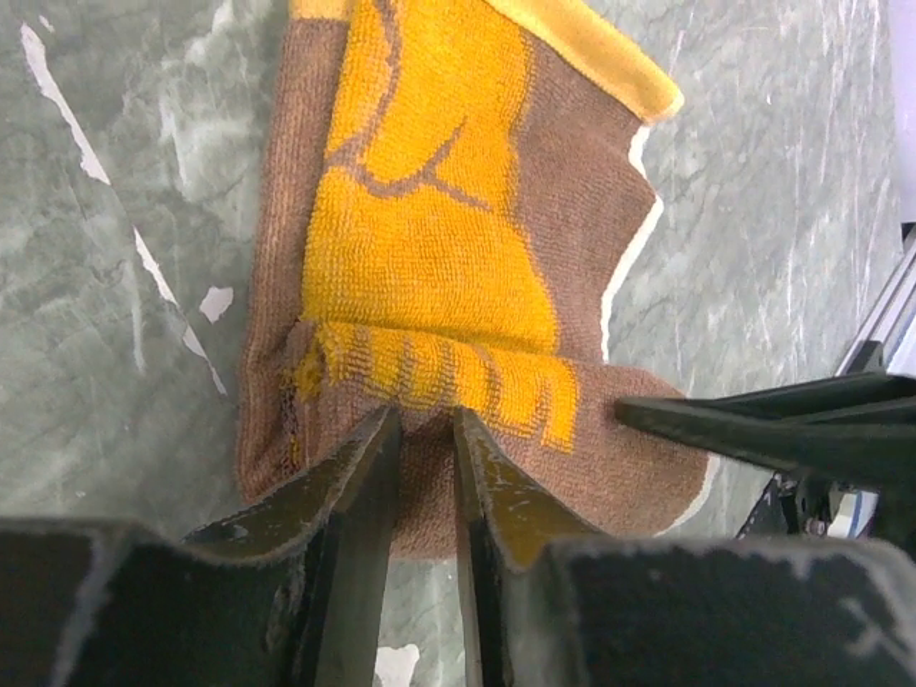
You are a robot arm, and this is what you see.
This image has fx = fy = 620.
my fingertips and the towel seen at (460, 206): how far apart?
Answer: 6.0cm
